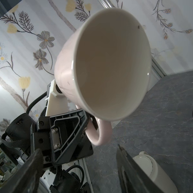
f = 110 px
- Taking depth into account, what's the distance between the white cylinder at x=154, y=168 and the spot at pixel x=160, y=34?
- 25.5 inches
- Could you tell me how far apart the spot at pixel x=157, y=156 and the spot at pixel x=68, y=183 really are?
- 11.7 inches
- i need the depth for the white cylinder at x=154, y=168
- 11.1 inches
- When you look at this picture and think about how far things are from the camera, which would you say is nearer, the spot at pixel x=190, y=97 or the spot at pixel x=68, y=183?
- the spot at pixel x=68, y=183
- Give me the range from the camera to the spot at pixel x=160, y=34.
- 26.0 inches
